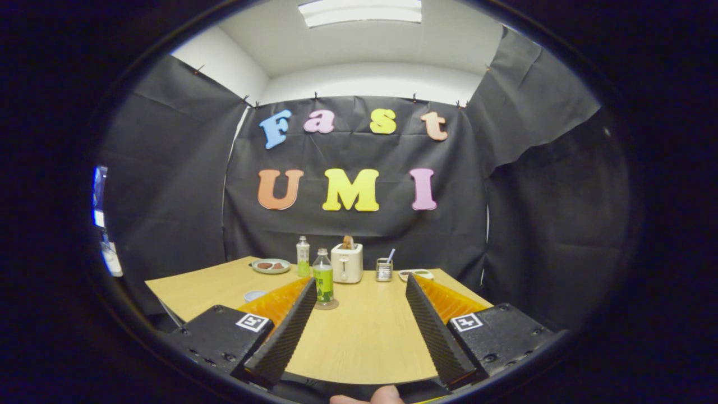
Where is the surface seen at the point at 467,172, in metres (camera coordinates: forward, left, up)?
(1.010, -0.666, 0.244)

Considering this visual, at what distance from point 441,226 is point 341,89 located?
1.442m

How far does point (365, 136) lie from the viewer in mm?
1092

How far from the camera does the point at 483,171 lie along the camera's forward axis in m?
0.985

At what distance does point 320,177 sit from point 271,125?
2.145ft

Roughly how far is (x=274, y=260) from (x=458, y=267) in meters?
1.073

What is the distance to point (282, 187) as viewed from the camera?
1040 millimetres

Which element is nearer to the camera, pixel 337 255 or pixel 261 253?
pixel 337 255

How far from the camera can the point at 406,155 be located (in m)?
1.073

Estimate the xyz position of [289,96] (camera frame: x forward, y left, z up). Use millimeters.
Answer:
(1210, 666, 1115)

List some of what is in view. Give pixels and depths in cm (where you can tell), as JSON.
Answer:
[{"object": "small rack", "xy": [384, 270], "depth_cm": 75.9}, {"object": "bench", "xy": [359, 341]}, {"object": "bottle", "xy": [322, 279], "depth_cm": 48.9}, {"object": "round coaster", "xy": [326, 305], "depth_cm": 47.0}, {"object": "toaster", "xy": [346, 262], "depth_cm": 69.9}, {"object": "plate", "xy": [270, 266], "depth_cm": 76.9}]

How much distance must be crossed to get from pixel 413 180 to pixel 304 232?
0.730 m

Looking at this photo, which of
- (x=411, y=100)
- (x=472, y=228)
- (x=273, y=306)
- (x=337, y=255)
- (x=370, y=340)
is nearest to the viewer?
(x=273, y=306)

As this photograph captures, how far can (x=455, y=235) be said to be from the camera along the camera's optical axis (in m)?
0.979

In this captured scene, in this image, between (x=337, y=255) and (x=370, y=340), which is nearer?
(x=370, y=340)

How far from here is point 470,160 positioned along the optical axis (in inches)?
39.97

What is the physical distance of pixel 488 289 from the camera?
80.5 centimetres

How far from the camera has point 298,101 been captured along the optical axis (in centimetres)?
113.3
